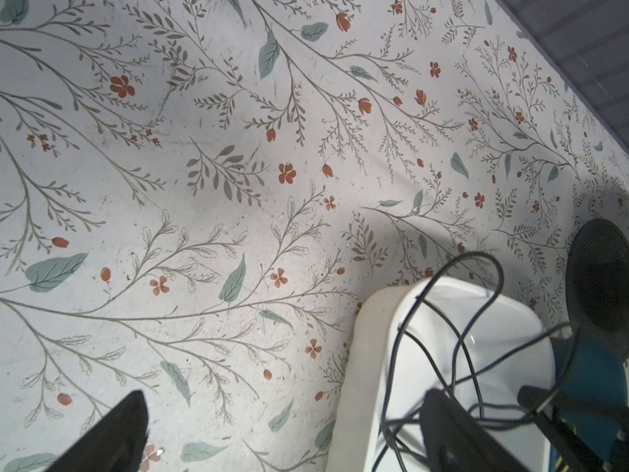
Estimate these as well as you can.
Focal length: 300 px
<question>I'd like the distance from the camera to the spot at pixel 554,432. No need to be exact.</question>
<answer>10 inches</answer>
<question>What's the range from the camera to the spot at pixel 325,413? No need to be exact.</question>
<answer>10 inches</answer>
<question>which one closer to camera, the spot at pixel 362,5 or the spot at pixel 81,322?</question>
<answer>the spot at pixel 81,322</answer>
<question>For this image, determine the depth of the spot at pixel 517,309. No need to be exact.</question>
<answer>10 inches</answer>
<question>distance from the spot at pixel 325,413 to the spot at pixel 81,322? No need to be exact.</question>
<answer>7 inches</answer>
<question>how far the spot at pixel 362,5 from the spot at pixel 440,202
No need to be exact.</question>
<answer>8 inches</answer>
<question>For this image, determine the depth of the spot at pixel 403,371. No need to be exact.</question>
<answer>11 inches</answer>
